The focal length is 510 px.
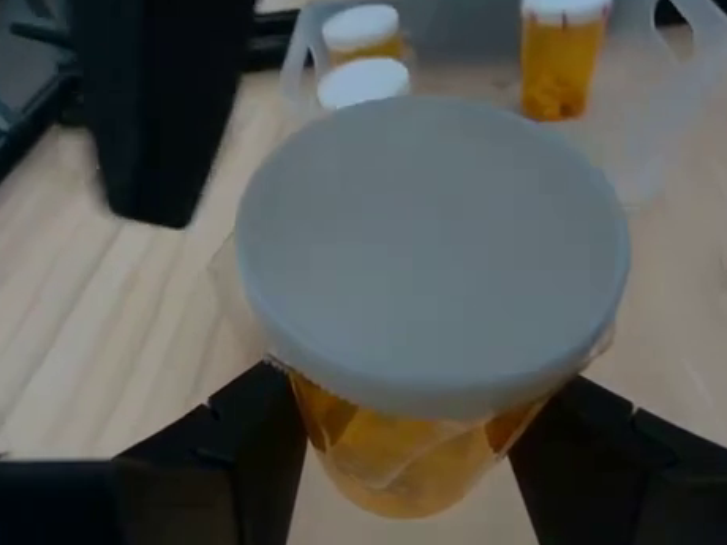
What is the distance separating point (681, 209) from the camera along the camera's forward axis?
10.00 inches

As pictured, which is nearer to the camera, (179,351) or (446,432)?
(446,432)

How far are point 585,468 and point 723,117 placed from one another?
12.16 inches

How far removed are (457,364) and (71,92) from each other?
506 mm

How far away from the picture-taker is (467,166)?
0.069 metres

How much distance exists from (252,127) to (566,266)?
347mm

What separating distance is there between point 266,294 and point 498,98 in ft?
1.044

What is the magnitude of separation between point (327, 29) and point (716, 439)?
273 mm

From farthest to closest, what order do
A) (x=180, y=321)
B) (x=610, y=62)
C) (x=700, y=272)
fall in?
(x=610, y=62) > (x=180, y=321) > (x=700, y=272)

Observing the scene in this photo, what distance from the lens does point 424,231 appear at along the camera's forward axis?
2.50 inches

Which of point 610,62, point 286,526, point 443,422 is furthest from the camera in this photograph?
point 610,62

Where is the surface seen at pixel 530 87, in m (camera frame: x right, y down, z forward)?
(0.098, -0.109, 0.302)

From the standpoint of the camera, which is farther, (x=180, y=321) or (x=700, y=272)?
(x=180, y=321)

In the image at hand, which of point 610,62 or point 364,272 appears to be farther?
point 610,62

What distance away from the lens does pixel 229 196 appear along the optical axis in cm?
32.4

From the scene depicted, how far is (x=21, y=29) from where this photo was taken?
1.223 feet

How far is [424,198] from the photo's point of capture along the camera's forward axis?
6.6 cm

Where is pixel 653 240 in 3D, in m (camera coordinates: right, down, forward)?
(0.139, -0.015, 0.244)

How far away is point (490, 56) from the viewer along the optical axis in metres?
0.376

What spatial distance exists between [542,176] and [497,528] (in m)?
0.149

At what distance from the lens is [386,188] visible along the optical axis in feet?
0.220

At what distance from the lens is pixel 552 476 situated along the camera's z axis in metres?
0.079

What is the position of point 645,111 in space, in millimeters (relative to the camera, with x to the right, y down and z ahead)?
(168, -96, 304)
